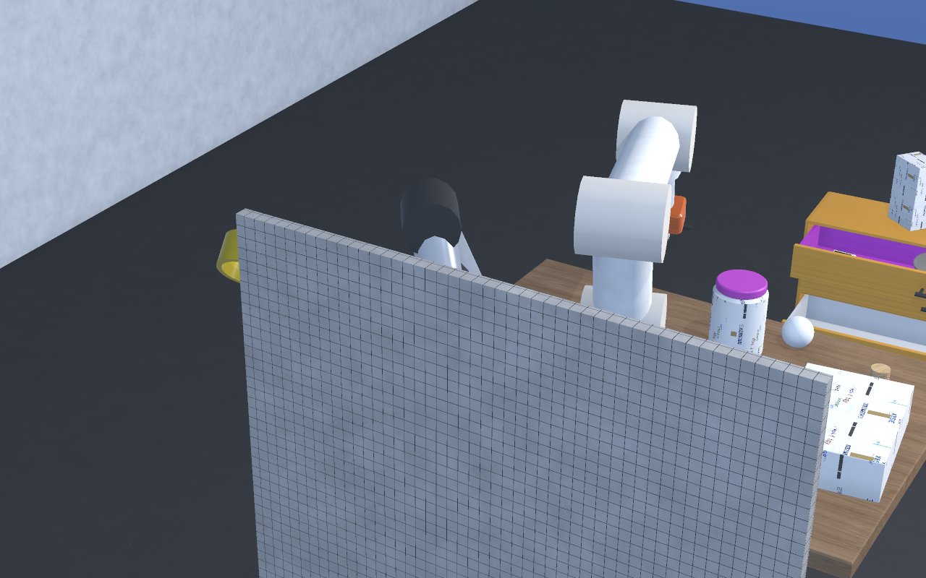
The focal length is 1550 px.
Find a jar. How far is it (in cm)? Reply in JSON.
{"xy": [739, 310], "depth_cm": 245.4}
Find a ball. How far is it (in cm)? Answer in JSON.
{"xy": [797, 331], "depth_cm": 251.6}
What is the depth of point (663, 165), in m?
2.27
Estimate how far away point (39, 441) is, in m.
3.80
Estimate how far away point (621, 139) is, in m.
2.49
